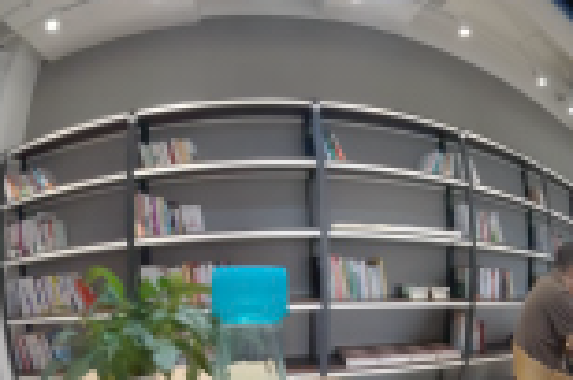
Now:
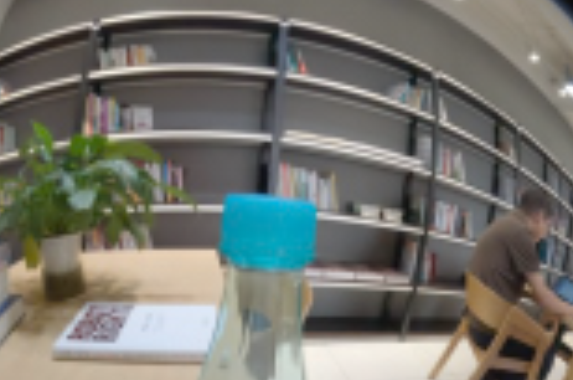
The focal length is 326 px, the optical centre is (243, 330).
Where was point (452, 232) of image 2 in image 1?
[496, 297]
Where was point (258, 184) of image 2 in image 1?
[310, 278]
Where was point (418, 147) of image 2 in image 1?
[456, 217]
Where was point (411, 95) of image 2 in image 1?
[442, 162]
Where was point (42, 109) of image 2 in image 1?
[91, 204]
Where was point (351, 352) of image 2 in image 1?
out of view
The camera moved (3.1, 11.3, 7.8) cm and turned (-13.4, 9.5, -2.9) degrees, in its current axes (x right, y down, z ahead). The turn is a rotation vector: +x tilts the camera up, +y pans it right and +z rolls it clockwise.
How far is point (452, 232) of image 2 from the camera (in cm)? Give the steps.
Match in image 1: (496, 297)
Lens distortion: too large to triangulate
Estimated depth ≈ 200.3 cm
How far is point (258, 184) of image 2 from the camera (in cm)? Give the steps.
Match in image 1: (310, 278)
Lens distortion: too large to triangulate
Estimated depth ≈ 189.4 cm
